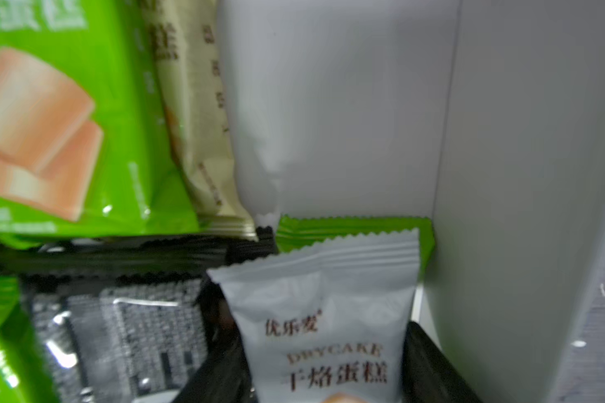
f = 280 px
The move that takes the tool tip to the white packet at <319, 302>, in its own frame, is 0 cm to the left, 3 cm up and 1 cm back.
Looking through the wrist camera, the vertical separation between the gripper's forward line and the green packet at <63, 166> is 6 cm up.
To center on the green packet at <63, 166>, the arm must translate left.
